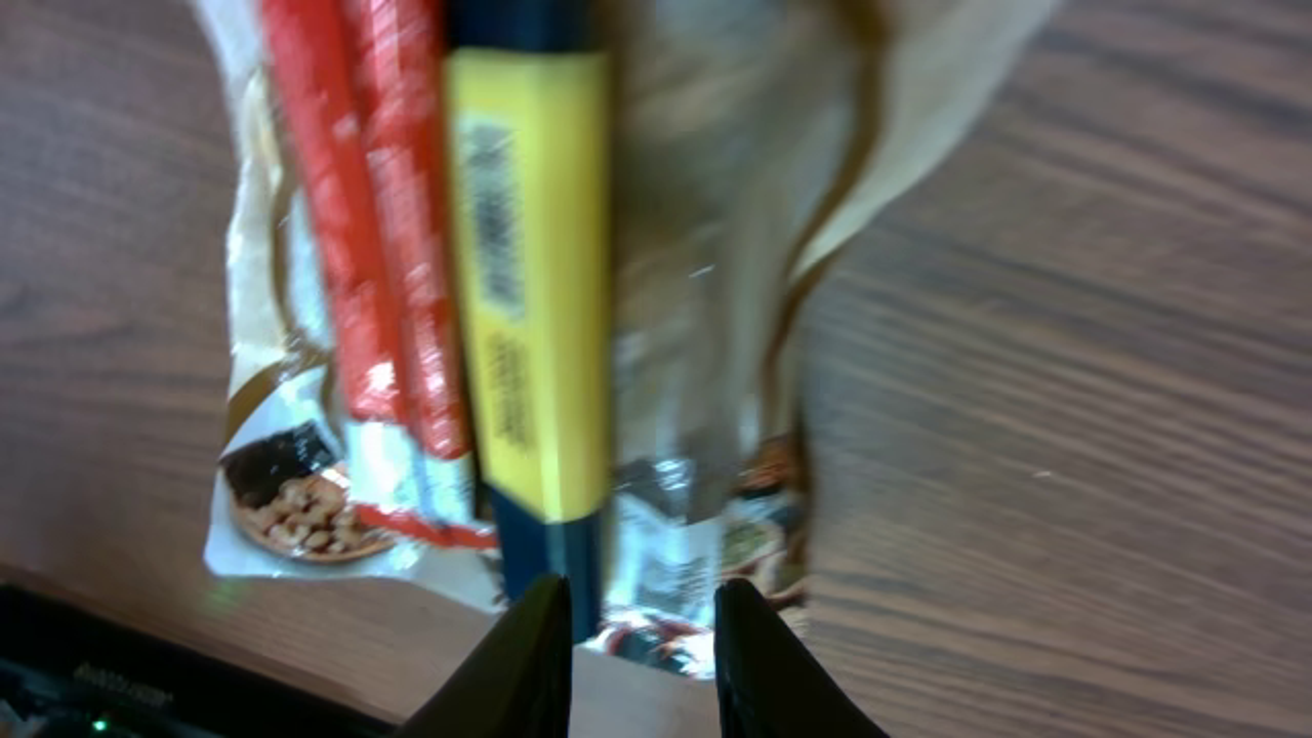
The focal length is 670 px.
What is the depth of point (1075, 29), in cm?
9.7
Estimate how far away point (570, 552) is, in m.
0.11
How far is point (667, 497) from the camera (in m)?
0.12
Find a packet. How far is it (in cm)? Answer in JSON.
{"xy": [529, 267], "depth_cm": 9.0}
